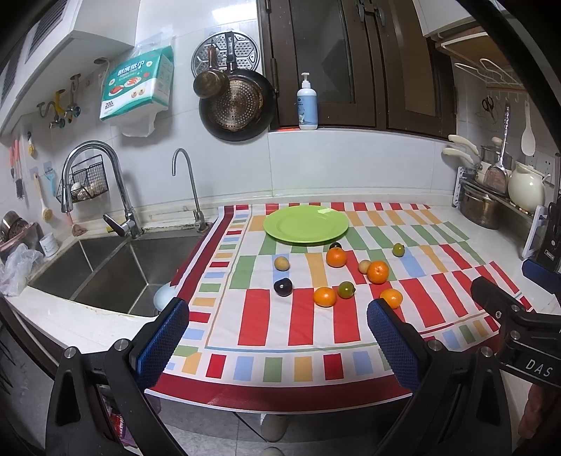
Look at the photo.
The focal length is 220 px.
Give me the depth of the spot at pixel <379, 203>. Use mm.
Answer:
About 655mm
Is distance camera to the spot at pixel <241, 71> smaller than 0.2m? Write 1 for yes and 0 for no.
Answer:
0
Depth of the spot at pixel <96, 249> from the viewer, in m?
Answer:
About 0.605m
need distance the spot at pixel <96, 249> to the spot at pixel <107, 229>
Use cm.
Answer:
About 10.8cm
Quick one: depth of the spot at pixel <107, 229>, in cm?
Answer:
About 67.8cm
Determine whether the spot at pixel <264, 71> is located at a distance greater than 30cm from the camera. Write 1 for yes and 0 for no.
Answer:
1
